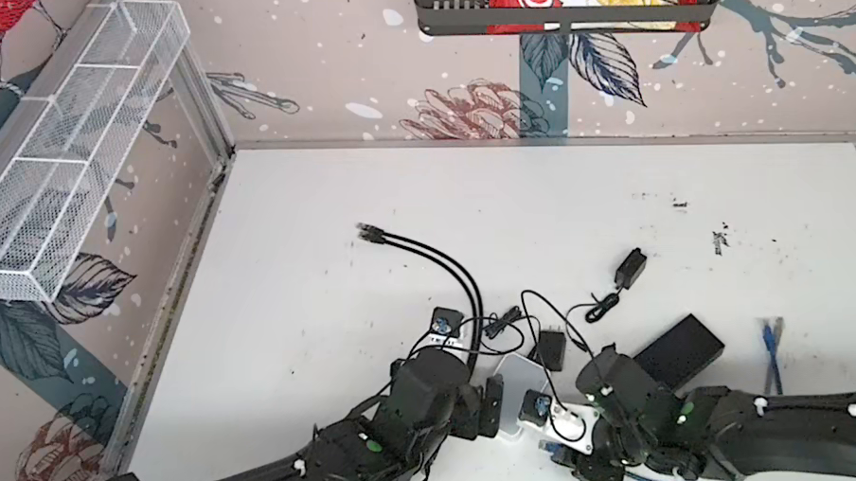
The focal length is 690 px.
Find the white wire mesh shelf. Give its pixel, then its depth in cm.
(18, 242), 71.4 cm
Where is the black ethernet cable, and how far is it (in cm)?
(368, 233), 111.0 cm
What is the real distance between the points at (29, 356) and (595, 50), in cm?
90.3
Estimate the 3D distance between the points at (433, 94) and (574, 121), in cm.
26.4
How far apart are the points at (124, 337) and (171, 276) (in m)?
0.15
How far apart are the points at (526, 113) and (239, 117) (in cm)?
52.2
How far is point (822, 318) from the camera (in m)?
1.02
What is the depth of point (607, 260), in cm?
107.1
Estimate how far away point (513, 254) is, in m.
1.08
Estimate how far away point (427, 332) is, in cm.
75.9
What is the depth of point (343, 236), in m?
1.11
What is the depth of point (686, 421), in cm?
65.8
